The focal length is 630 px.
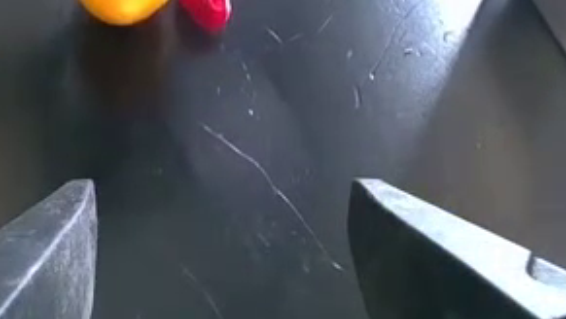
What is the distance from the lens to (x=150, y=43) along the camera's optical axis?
1.019 ft

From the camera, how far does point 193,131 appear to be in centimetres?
28.5

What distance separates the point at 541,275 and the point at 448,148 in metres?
0.244

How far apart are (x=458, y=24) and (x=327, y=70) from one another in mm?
95

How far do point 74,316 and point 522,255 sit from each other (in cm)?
5.9

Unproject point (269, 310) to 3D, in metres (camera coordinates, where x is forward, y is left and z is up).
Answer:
(0.246, 0.006, -0.056)

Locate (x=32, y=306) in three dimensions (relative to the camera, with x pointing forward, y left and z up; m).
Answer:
(0.068, 0.028, -0.016)

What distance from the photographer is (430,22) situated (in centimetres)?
37.3

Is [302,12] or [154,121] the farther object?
[302,12]

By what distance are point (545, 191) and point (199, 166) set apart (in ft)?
0.528

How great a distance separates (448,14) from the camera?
38.2cm

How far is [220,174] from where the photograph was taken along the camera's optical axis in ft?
0.904

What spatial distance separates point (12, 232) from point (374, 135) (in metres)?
0.246

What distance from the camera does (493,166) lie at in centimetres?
31.8

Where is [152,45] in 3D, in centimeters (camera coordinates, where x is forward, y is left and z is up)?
(31.0, 6.6, 5.7)

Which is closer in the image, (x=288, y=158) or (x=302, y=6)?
(x=288, y=158)

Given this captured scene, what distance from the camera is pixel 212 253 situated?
253mm

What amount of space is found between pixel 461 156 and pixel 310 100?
7.5 cm

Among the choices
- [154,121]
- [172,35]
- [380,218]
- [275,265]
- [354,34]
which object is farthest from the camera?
[354,34]

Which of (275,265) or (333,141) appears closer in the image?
(275,265)

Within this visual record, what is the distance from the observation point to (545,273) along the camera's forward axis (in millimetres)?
79

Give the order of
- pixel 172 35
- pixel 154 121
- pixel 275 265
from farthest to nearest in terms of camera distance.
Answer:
1. pixel 172 35
2. pixel 154 121
3. pixel 275 265

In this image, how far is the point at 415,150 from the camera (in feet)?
1.022
